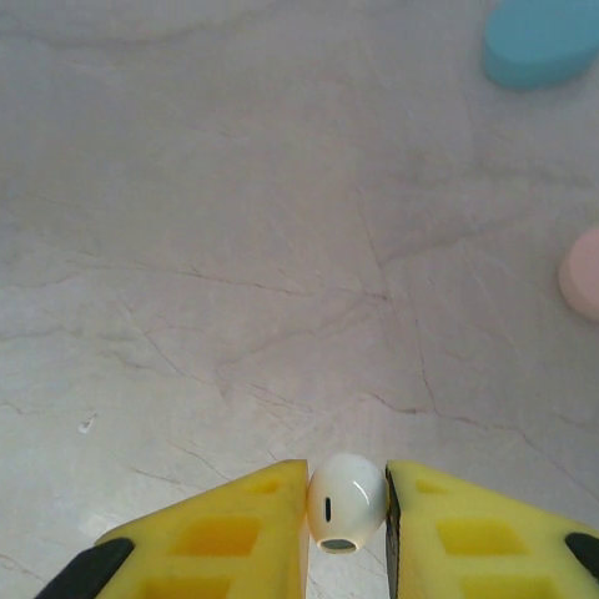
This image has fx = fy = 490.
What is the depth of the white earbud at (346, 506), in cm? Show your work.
Physical span ≈ 1.6 cm
Endpoints: (346, 453), (346, 553)
Span in pixels = 553 − 453 = 100 px
Distance from the camera = focal length × physical span / span in pixels = 490 × 1.6 / 100 = 7.8 cm
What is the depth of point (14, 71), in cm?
30.3
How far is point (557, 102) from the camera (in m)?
0.245
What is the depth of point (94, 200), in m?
0.272
